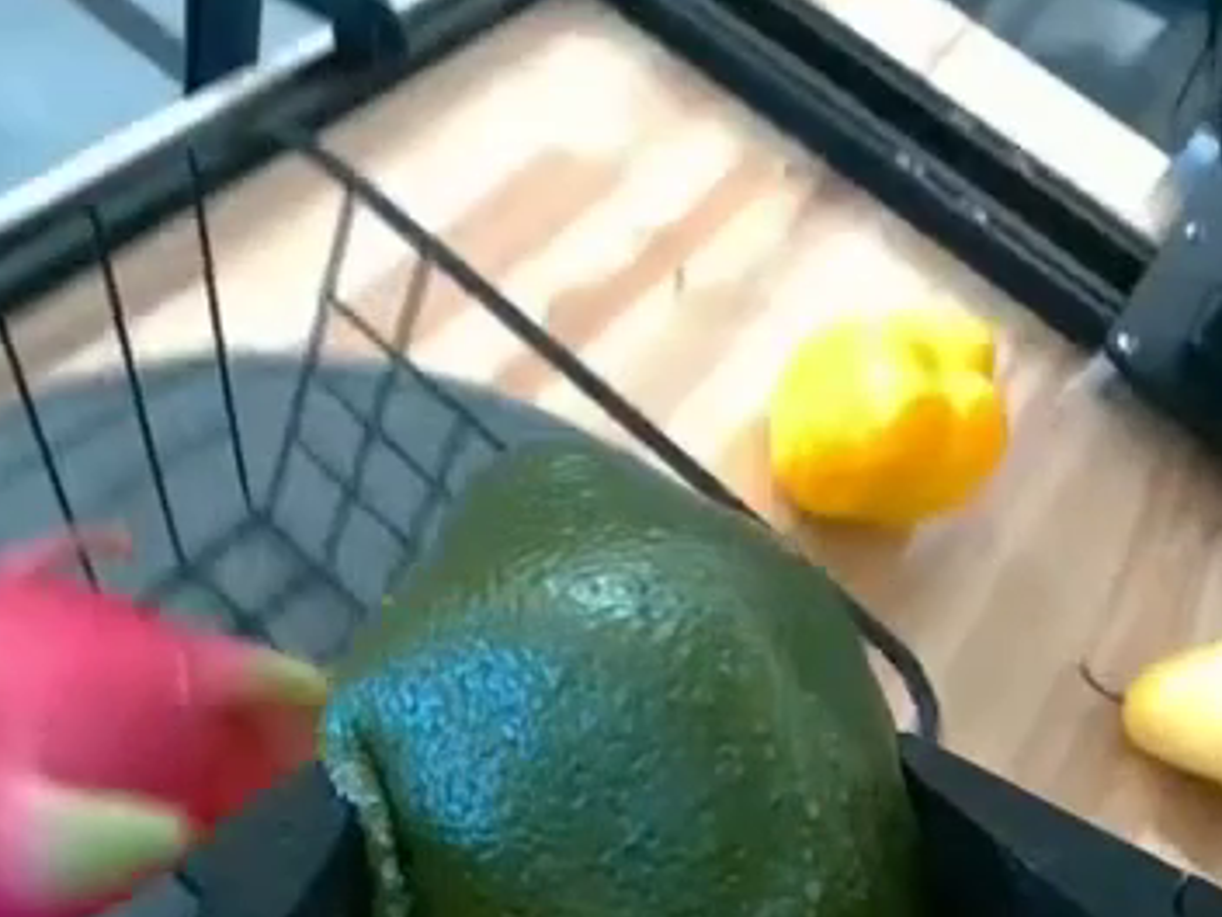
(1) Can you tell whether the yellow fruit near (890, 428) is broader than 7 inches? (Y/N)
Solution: N
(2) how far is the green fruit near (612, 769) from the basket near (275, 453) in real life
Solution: roughly 12.3 inches
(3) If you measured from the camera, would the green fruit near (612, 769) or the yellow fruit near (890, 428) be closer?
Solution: the green fruit
